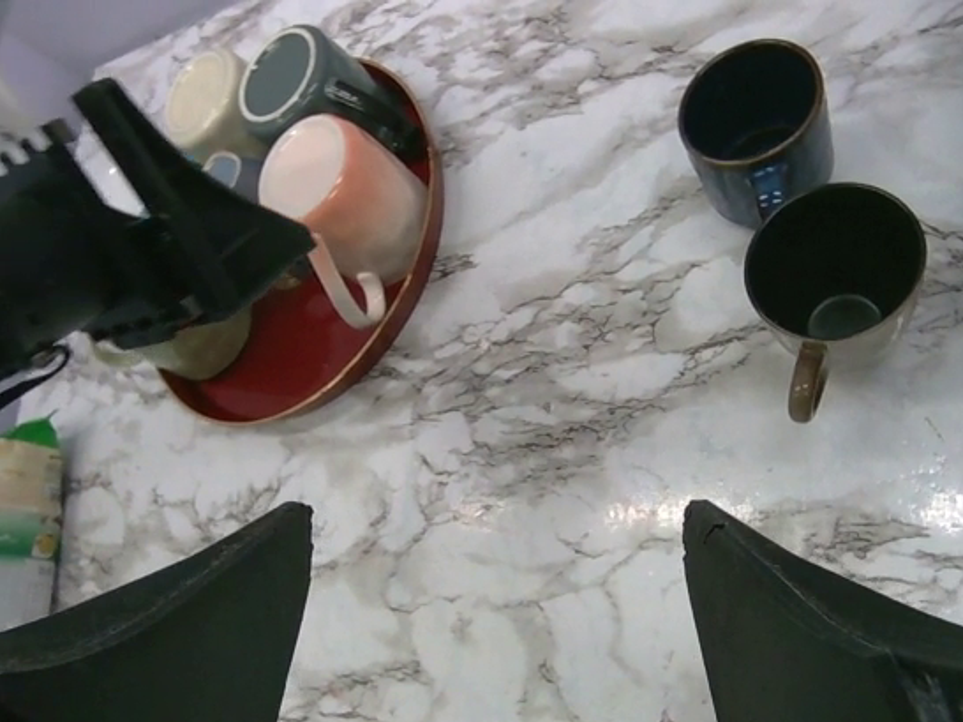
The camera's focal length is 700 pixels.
Prompt: nearest to the jaws — the red tray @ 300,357 or the blue-grey mug @ 755,131?
A) the red tray B) the blue-grey mug
Response: B)

Prompt: nearest to the jaws — the pink mug @ 328,175 or the handle @ 810,371?
A) the handle B) the pink mug
Response: A)

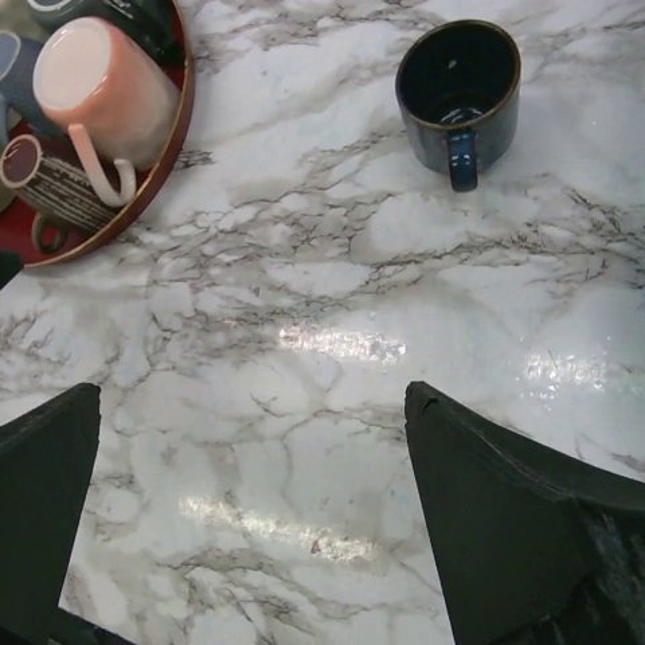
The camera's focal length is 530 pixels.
Prompt: nearest to the jaws — the handle @ 461,141 or the blue-grey mug @ 458,74?
A) the handle B) the blue-grey mug
Response: A)

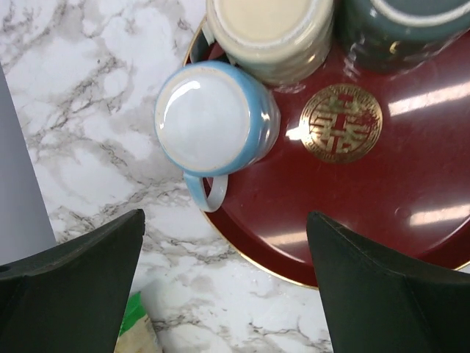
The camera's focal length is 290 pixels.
Prompt: nearest to the jaws — the small white-and-blue mug @ 217,120 or the red tray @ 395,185?
A) the small white-and-blue mug B) the red tray
Response: A)

